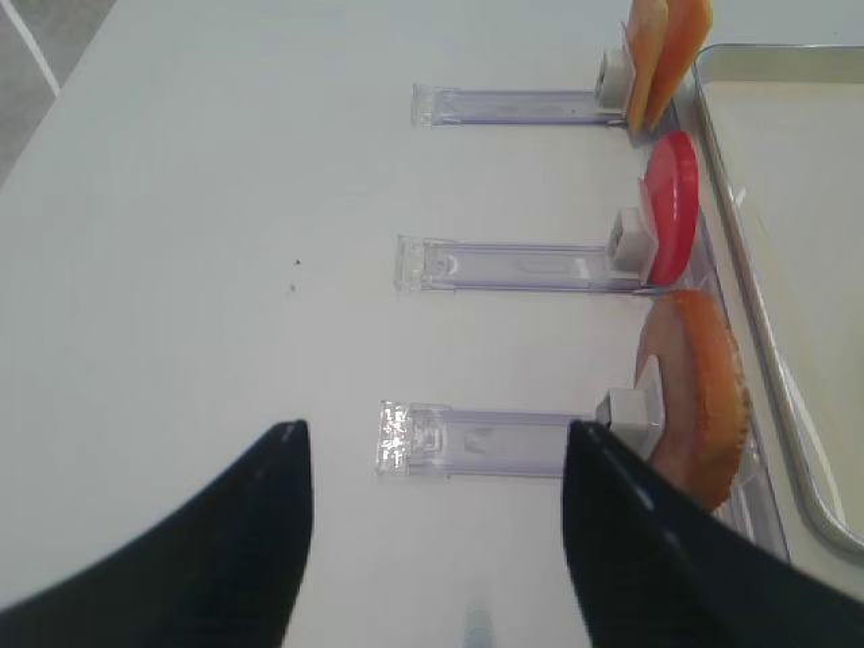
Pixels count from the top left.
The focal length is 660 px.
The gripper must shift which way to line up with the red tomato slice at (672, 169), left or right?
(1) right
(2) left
1

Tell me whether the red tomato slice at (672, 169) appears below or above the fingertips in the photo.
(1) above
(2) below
1

